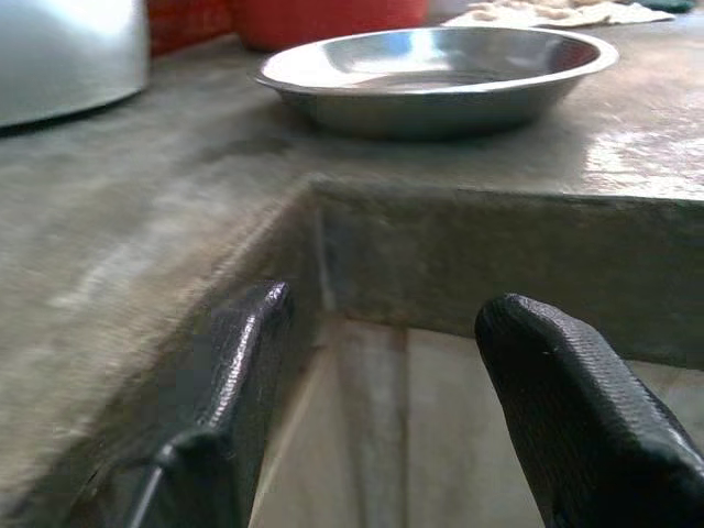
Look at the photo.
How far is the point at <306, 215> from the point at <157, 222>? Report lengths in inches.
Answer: 2.1 in
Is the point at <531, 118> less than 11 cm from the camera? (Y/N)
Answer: N
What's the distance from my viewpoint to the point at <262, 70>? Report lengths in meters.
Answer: 0.239 m
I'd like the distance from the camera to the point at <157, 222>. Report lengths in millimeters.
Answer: 161 mm
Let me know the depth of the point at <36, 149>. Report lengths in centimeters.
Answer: 25.4 cm
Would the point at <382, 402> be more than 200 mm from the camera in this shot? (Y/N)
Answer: Y
